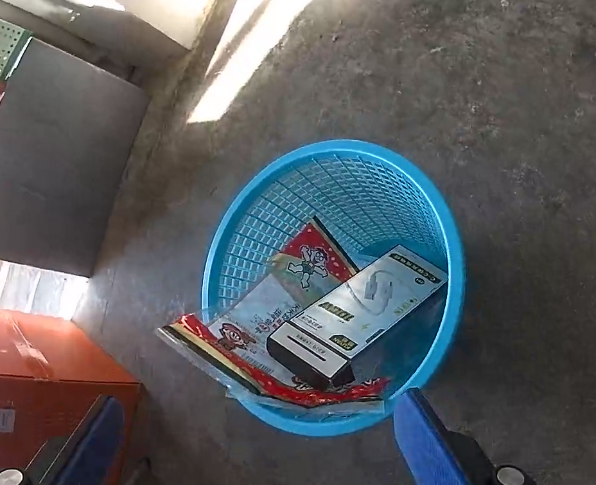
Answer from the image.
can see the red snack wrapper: yes
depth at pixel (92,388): 65.1 centimeters
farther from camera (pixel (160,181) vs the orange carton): pixel (160,181)
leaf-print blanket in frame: no
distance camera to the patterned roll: not in frame
